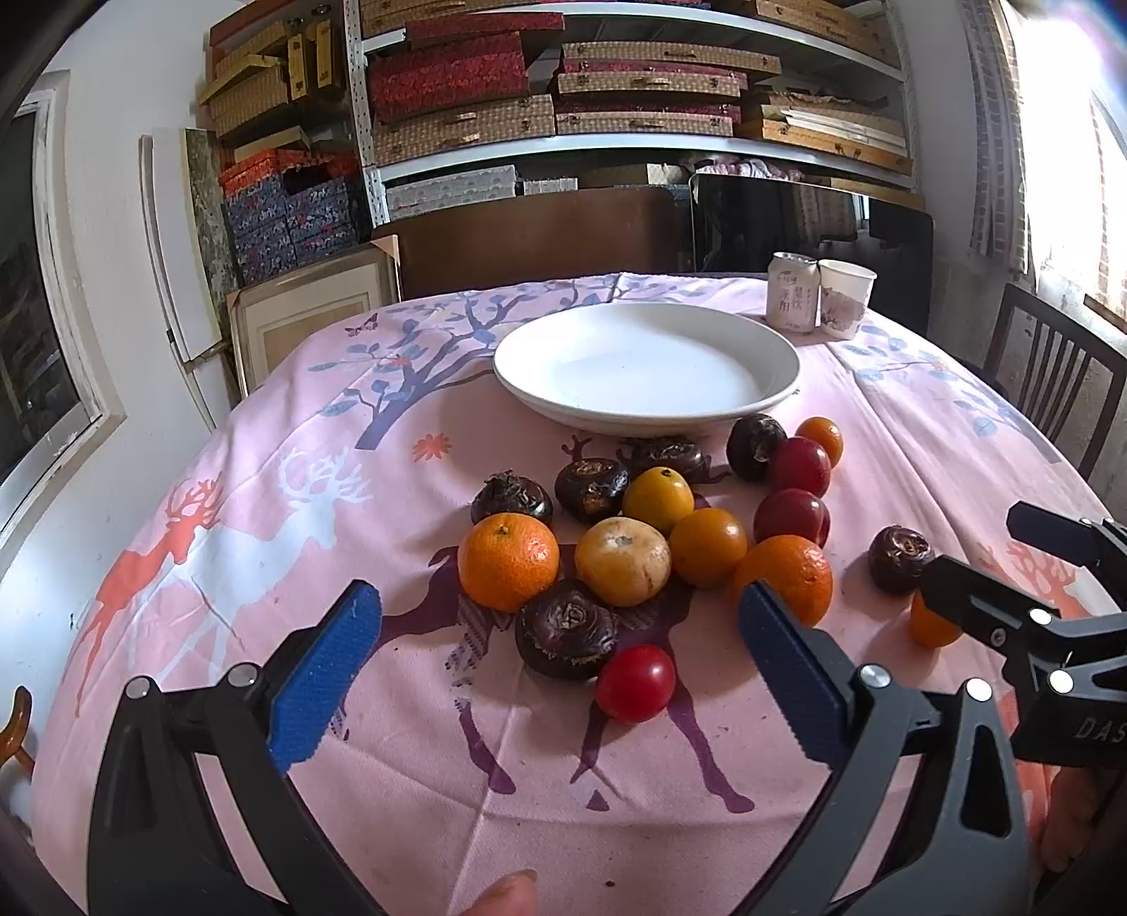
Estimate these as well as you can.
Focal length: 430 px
**Which of the two, the orange at 511,554 or the small red tomato at 635,685, is longer in real life?**
The orange.

**Can you tell whether the small red tomato at 635,685 is farther from the camera or closer to it than the white plate at 616,367?**
Closer.

**is the small red tomato at 635,685 down or up from the white plate at 616,367 in the photo? one word answer**
Down.

**To get to the white plate at 616,367, which way along the depth axis does the orange at 511,554 move, closer to the camera or farther from it?**
Farther.

**Using the orange at 511,554 as the anchor, which vertical direction in the image is the white plate at 616,367? Answer up or down.**
Up.

